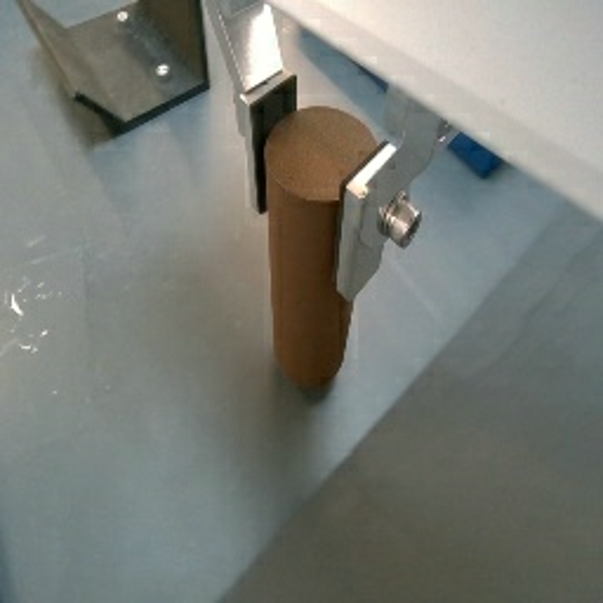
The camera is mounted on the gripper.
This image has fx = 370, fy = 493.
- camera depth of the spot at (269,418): 20.4 centimeters
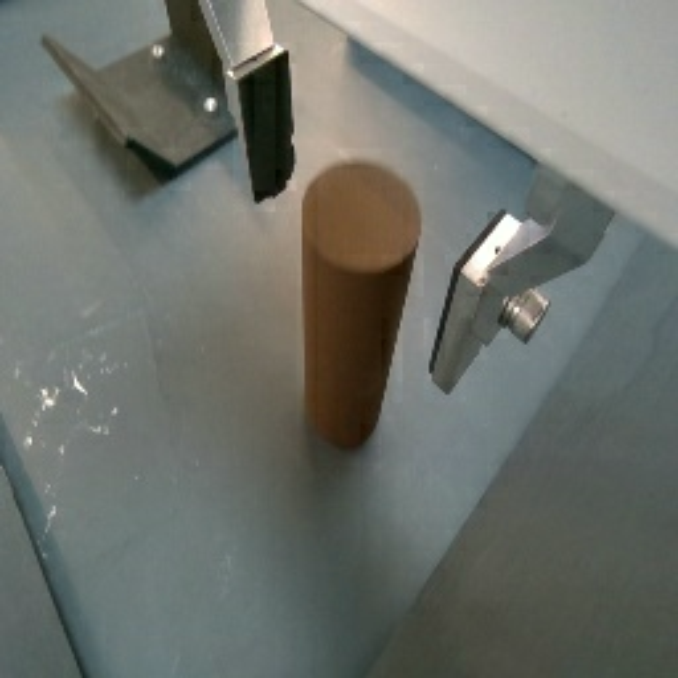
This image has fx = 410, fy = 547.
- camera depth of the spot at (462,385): 22.6 centimeters
